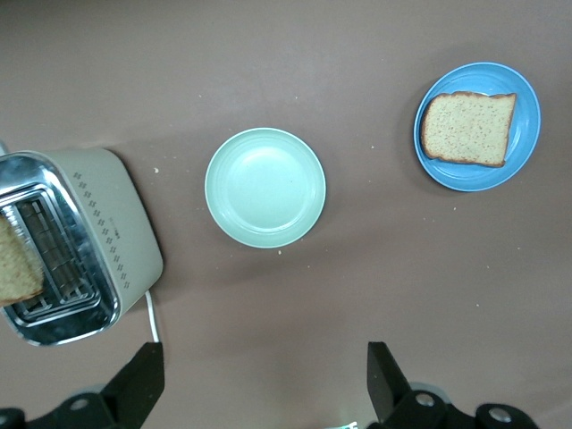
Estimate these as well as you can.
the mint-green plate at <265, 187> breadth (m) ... 0.20
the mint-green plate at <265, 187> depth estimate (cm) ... 58
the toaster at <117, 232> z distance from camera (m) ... 0.49
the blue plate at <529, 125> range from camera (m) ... 0.54
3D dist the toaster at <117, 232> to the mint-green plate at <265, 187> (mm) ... 237
